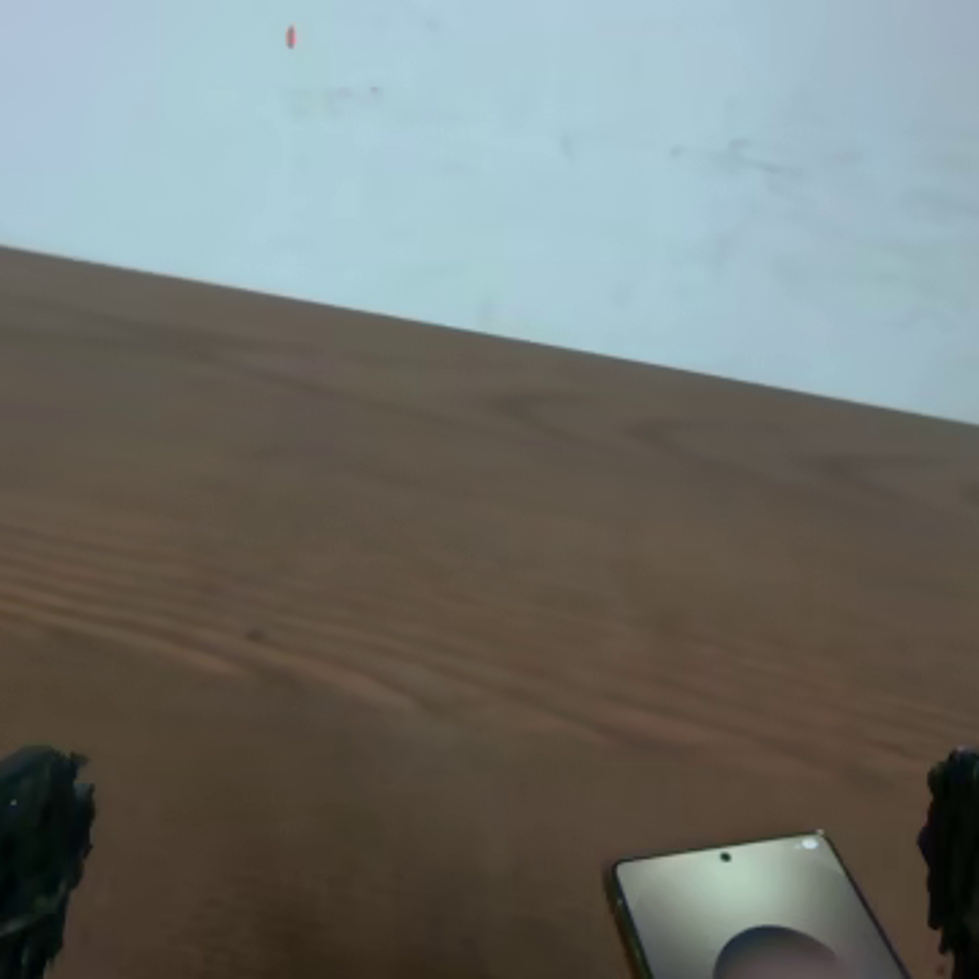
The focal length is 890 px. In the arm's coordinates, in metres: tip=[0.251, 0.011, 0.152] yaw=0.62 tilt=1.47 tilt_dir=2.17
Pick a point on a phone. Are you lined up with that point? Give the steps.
Phone: at (735, 912)
Where the gripper would land if lowered vertically: below the picture
Offset right in the picture ~ 0.091 m
Offset up in the picture ~ 0.092 m
Picture right, in the arm's axes = (cos(yaw), sin(yaw)) = (cos(0.62), sin(0.62)) = (0.814, 0.581)
Picture up, in the arm's axes = (-sin(yaw), cos(yaw)) = (-0.581, 0.814)
Move = offset right * picture right + offset up * picture up = 0.091 * (0.814, 0.581) + 0.092 * (-0.581, 0.814) = (0.021, 0.128) m
New position = tip + move = (0.251, 0.011) + (0.021, 0.128) = (0.272, 0.139) m
Distance to move = sqrt(0.021**2 + 0.128**2) = 0.130 m
Lined up (within 0.02 m)? 0.130 >= 0.02, so no
